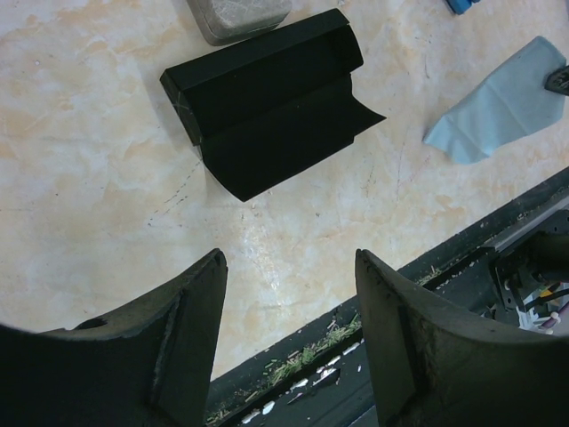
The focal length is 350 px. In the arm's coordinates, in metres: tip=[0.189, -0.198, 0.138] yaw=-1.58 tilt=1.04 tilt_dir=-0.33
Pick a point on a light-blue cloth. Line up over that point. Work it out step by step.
Light-blue cloth: pixel (510, 106)
Where the gripper would land: (214, 252)
Gap right in the picture ≈ 0.247 m
Gap up in the picture ≈ 0.130 m
Picture right, in the arm's axes = (cos(yaw), sin(yaw)) = (cos(-1.58), sin(-1.58)) = (-0.009, -1.000)
Picture up, in the arm's axes = (-sin(yaw), cos(yaw)) = (1.000, -0.009)
Move = gap right * picture right + gap up * picture up = 0.247 * (-0.009, -1.000) + 0.130 * (1.000, -0.009) = (0.128, -0.248) m
Target = tip + move = (0.189, -0.198) + (0.128, -0.248) = (0.317, -0.446) m
Distance to move = sqrt(0.128^2 + (-0.248)^2) = 0.279 m
Already lined up (within 0.02 m)? 0.279 >= 0.02, so no
